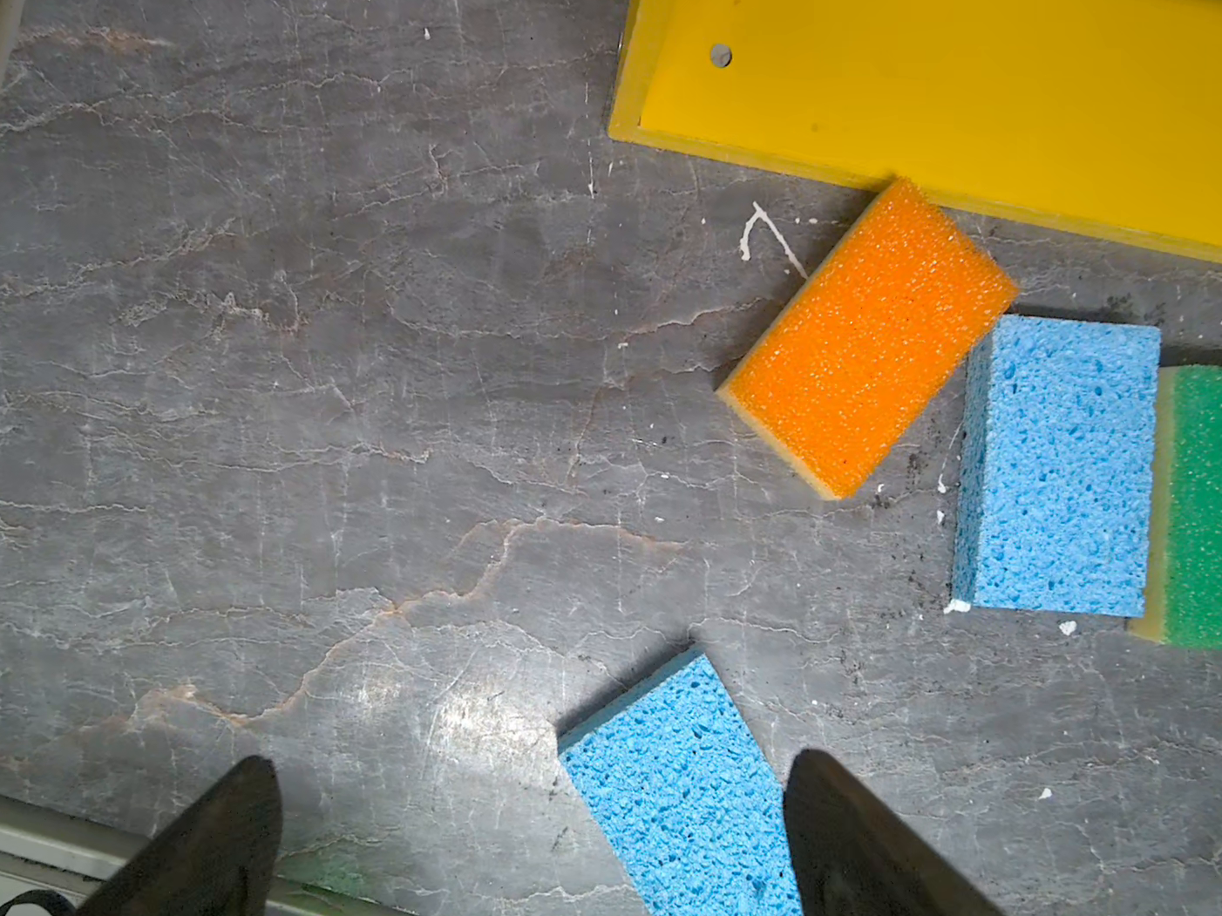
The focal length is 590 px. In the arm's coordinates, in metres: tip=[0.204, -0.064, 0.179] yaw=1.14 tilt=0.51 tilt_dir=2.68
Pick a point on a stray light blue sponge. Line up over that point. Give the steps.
Stray light blue sponge: pixel (666, 763)
Where the gripper would land: (520, 602)
Offset right in the image: about 0.062 m
Offset up in the image: about -0.062 m
Image right, in the arm's axes = (cos(yaw), sin(yaw)) = (cos(1.14), sin(1.14)) = (0.418, 0.909)
Image up, in the arm's axes = (-sin(yaw), cos(yaw)) = (-0.909, 0.418)
Move = offset right * image right + offset up * image up = 0.062 * (0.418, 0.909) + (-0.062) * (-0.909, 0.418) = (0.082, 0.030) m
New position = tip + move = (0.204, -0.064) + (0.082, 0.030) = (0.286, -0.034) m
Distance to move = sqrt(0.082^2 + 0.030^2) = 0.087 m
Lined up already (within 0.02 m)? 0.087 >= 0.02, so no
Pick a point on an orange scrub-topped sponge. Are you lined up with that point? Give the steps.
Orange scrub-topped sponge: pixel (904, 298)
Where the gripper would land: (520, 602)
Offset right in the image: about 0.165 m
Offset up in the image: about 0.124 m
Image right, in the arm's axes = (cos(yaw), sin(yaw)) = (cos(1.14), sin(1.14)) = (0.418, 0.909)
Image up, in the arm's axes = (-sin(yaw), cos(yaw)) = (-0.909, 0.418)
Move = offset right * image right + offset up * image up = 0.165 * (0.418, 0.909) + 0.124 * (-0.909, 0.418) = (-0.044, 0.202) m
New position = tip + move = (0.204, -0.064) + (-0.044, 0.202) = (0.160, 0.138) m
Distance to move = sqrt((-0.044)^2 + 0.202^2) = 0.207 m
Lined up (within 0.02 m)? 0.207 >= 0.02, so no
